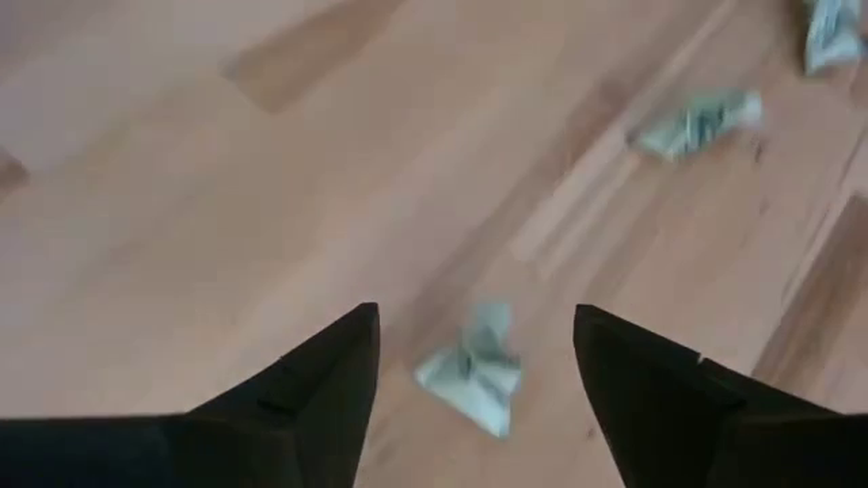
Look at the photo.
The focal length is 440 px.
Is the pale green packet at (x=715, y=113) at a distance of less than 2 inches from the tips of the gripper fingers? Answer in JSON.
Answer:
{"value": false}
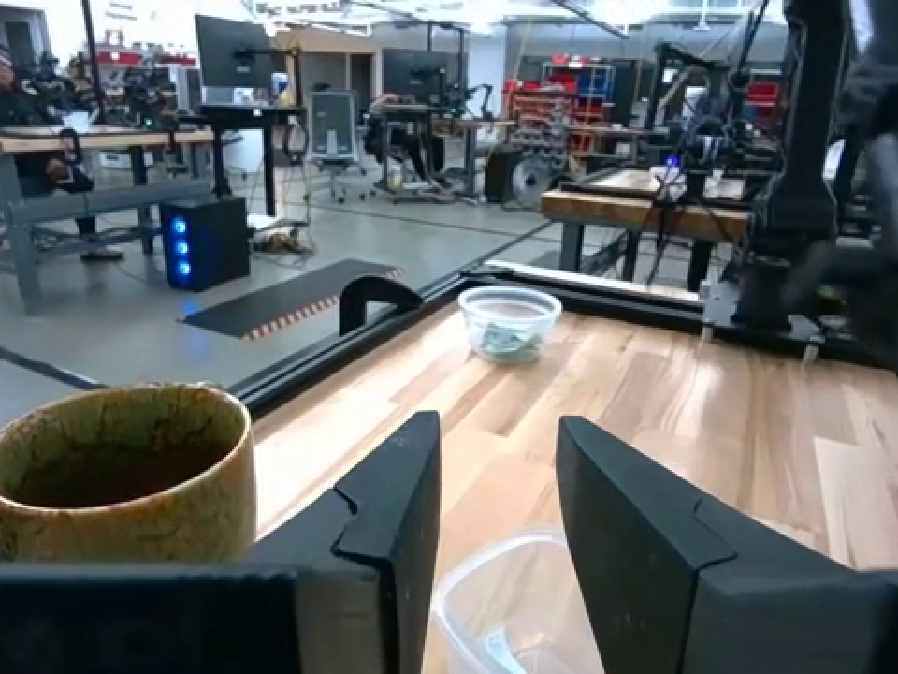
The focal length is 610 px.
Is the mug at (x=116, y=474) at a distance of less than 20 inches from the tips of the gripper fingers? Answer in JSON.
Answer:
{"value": true}
